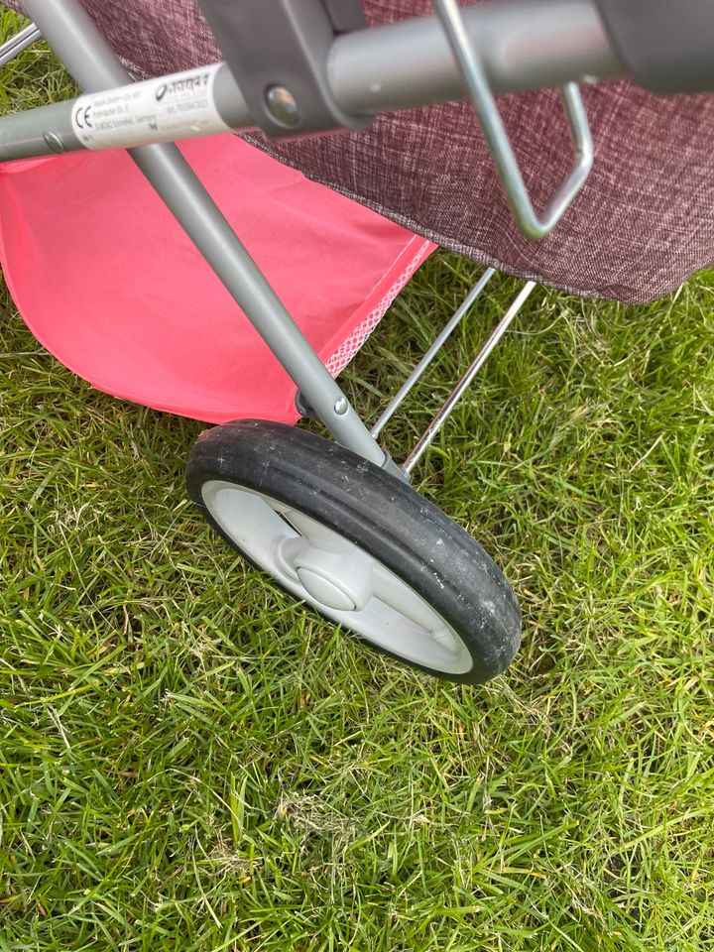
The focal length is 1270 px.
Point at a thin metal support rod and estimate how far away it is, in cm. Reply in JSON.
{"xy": [467, 380], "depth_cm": 61.6}
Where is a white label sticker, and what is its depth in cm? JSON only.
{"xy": [151, 110], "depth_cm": 38.2}
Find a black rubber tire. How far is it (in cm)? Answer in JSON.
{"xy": [371, 527], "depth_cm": 47.5}
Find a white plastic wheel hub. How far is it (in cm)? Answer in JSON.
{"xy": [335, 577], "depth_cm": 53.0}
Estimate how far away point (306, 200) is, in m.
0.70
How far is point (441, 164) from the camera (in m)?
0.42
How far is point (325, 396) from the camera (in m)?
0.49
